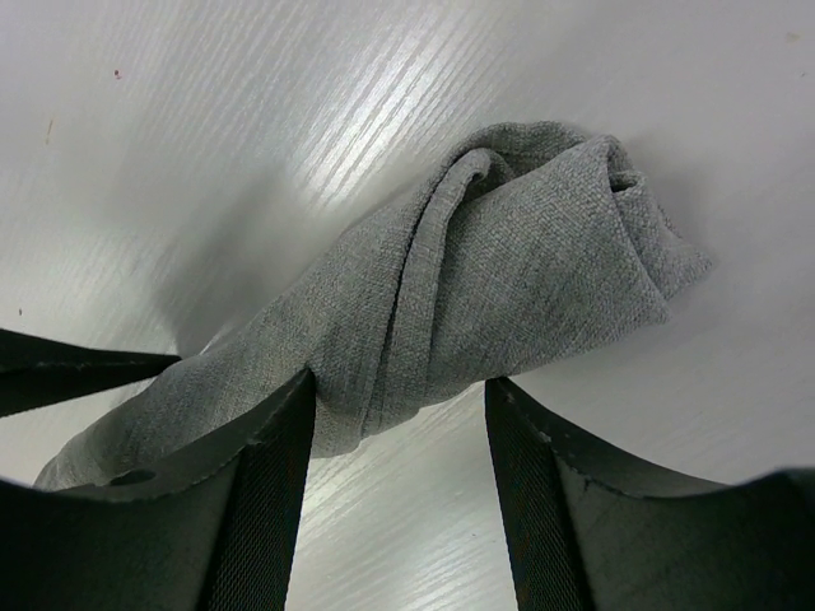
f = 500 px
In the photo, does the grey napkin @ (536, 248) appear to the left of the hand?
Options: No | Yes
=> No
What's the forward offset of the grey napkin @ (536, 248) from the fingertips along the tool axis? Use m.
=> 0.006 m
